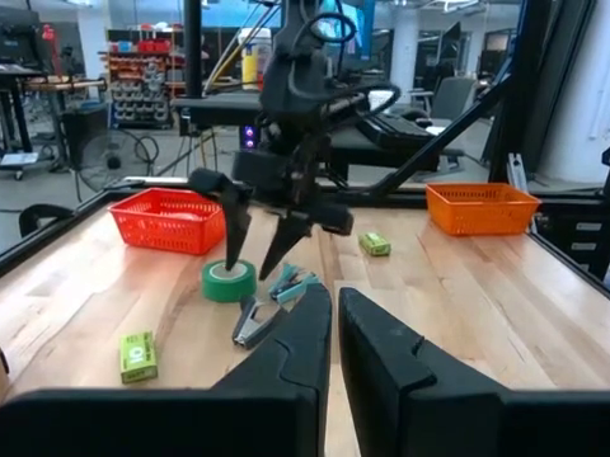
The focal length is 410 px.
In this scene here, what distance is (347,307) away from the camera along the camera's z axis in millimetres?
92

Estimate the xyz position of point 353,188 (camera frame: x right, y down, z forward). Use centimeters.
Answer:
(9.2, -7.6, 78.2)

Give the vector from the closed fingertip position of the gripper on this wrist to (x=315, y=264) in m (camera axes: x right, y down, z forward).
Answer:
(0.006, 0.027, 0.421)

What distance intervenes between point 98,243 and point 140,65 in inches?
129.62

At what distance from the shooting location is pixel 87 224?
62.4 centimetres

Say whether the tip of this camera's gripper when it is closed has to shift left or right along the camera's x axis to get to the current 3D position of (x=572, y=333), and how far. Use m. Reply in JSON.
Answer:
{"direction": "right", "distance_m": 0.260}

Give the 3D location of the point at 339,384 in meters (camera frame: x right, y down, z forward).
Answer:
(0.028, 0.125, 0.330)

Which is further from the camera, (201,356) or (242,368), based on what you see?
(201,356)

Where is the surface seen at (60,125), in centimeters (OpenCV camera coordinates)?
(-189.6, -80.2, 313.2)

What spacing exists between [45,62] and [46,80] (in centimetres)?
14.3

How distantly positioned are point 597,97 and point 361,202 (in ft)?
11.044

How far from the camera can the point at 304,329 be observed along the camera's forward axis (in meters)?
0.079

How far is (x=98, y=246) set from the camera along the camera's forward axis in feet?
1.809

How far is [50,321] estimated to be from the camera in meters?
0.398

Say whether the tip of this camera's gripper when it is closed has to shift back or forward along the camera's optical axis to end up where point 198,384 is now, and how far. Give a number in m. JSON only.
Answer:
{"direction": "forward", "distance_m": 0.220}

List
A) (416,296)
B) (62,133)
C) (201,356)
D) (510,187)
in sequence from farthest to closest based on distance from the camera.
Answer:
(62,133)
(510,187)
(416,296)
(201,356)

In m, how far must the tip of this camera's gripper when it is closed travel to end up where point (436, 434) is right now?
0.062

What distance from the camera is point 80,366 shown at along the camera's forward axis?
34.2 centimetres

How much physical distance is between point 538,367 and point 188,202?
19.24 inches

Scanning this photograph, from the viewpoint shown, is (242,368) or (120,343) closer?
(242,368)

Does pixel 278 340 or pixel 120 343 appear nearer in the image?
pixel 278 340

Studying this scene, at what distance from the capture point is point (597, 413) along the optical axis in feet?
0.116

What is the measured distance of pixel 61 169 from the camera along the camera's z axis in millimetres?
3304

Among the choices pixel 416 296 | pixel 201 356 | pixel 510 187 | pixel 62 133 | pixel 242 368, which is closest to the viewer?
pixel 242 368

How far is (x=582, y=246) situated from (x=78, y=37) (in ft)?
13.536

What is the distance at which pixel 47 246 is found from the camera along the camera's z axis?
548mm

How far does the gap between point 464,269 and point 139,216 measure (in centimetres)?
43.3
